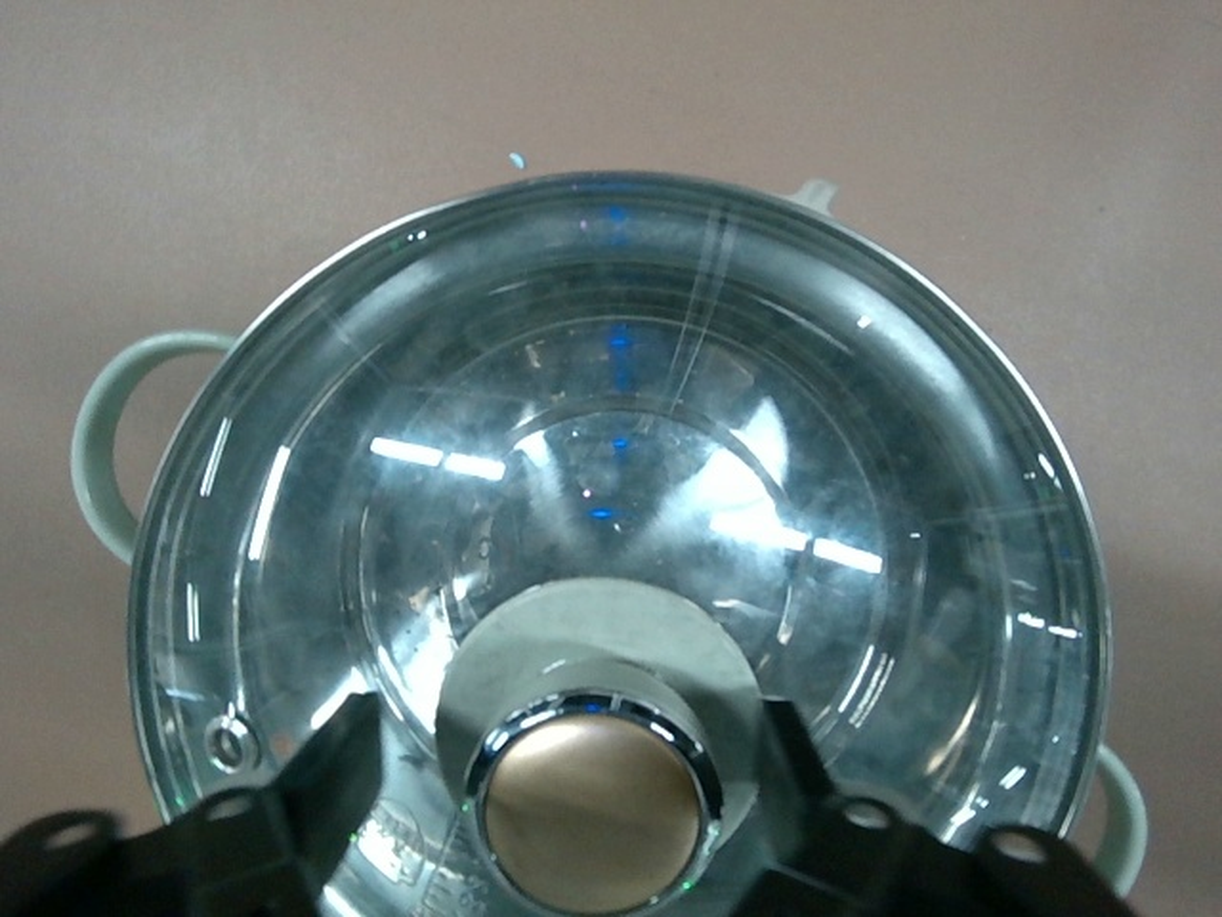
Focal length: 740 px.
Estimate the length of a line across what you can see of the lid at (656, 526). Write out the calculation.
Actual size ≈ 22.4 cm
Opposite edges: (133, 608), (1067, 462)
Size in the image = √((1067 - 133)² + (608 - 462)²) = 945 px
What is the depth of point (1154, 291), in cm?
29.6
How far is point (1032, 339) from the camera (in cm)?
29.9
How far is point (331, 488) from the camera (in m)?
0.195
